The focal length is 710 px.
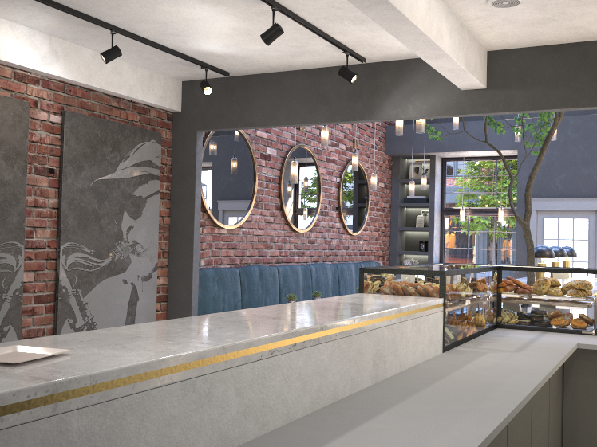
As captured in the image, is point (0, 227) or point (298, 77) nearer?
point (0, 227)

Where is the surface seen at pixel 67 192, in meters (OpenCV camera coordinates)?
(-1.88, -0.25, 5.77)

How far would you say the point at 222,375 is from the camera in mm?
1960

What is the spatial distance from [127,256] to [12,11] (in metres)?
2.35

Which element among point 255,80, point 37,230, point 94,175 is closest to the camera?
point 37,230

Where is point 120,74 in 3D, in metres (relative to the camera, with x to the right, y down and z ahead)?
(-1.56, -1.31, 6.24)

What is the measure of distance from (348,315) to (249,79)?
14.0ft

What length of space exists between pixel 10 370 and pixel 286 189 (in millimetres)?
7661

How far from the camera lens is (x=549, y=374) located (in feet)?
11.0

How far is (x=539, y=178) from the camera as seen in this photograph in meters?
11.1

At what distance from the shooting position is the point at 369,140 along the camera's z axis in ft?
38.3

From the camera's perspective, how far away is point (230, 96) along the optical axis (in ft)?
22.1

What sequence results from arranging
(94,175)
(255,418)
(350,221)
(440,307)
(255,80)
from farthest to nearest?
1. (350,221)
2. (255,80)
3. (94,175)
4. (440,307)
5. (255,418)

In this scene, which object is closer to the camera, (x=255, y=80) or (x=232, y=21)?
(x=232, y=21)

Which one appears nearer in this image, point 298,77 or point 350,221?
point 298,77

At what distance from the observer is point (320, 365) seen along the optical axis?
251 centimetres

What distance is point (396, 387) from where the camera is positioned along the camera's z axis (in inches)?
115

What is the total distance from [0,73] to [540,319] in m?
4.30

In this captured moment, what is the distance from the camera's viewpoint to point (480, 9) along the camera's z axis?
15.3 feet

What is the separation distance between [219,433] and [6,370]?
25.5 inches

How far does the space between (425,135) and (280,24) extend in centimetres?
616

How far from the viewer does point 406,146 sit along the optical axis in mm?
12154

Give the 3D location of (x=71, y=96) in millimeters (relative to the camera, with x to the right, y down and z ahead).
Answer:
(-1878, -1050, 5872)
